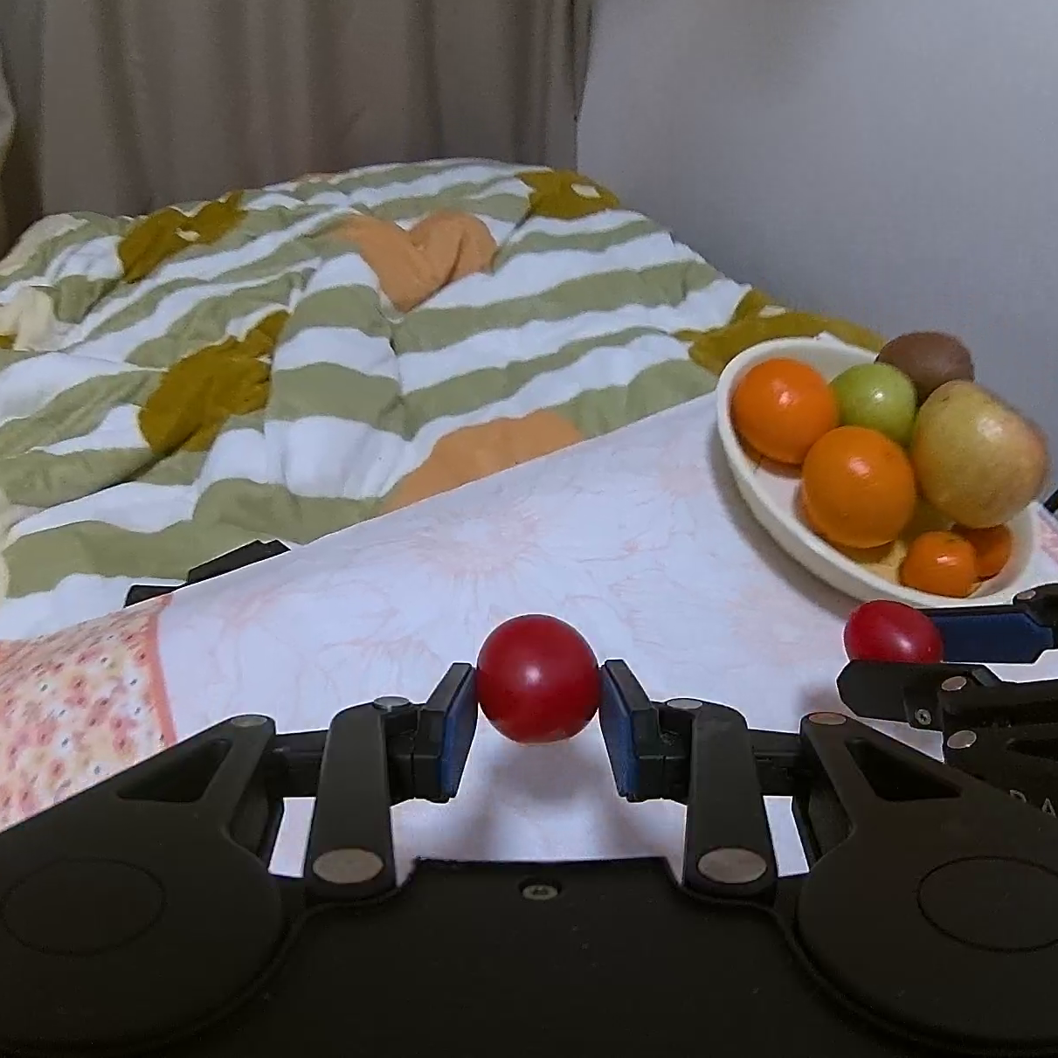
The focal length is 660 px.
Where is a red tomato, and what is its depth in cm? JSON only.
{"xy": [539, 673], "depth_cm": 14.4}
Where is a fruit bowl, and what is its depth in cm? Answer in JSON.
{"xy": [859, 583], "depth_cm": 25.1}
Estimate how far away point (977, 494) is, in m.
0.24
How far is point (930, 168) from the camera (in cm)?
64.2
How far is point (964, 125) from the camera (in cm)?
56.8
